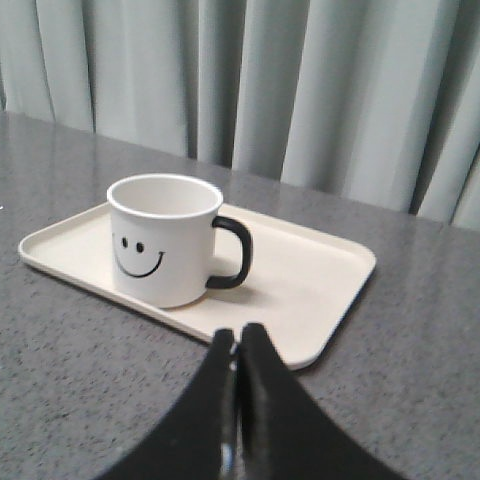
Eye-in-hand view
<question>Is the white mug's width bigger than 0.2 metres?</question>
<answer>nope</answer>
